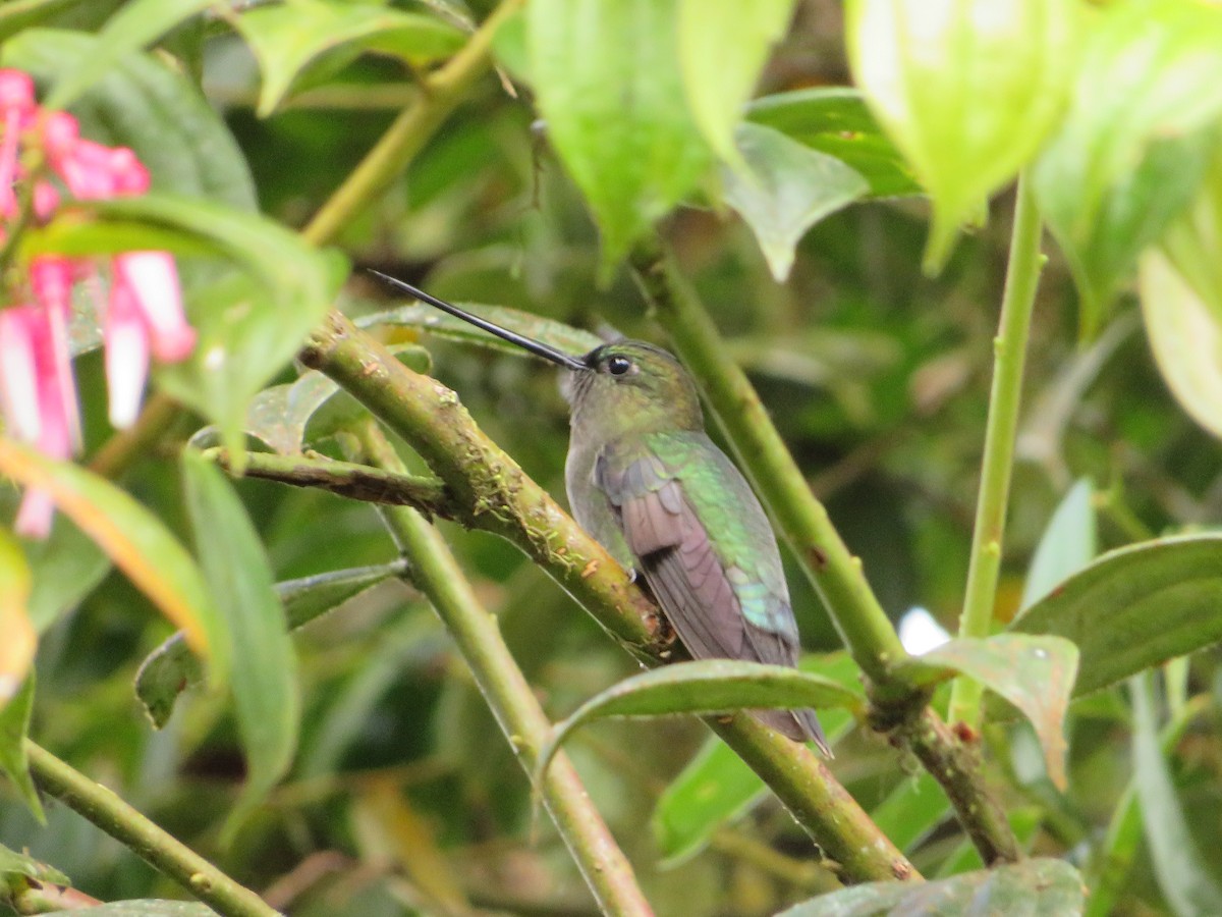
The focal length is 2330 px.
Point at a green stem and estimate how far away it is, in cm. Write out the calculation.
Location: (824, 552)
Endpoints: (643, 250), (1000, 856)
Apparent span = √((1000 - 643)² + (856 - 250)²) = 703 px
True span ≈ 10.0 cm
Distance from the camera = focal length · true span / apparent span = 2330 · 10.0 / 703 = 33.1 cm
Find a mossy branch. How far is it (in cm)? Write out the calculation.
Location: (585, 574)
Endpoints: (325, 324), (917, 876)
Apparent span = √((917 - 325)² + (876 - 324)²) = 809 px
True span ≈ 11.5 cm
Distance from the camera = focal length · true span / apparent span = 2330 · 11.5 / 809 = 33.1 cm
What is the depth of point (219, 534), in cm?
24.9
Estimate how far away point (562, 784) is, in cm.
37.2
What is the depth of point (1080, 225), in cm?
24.7
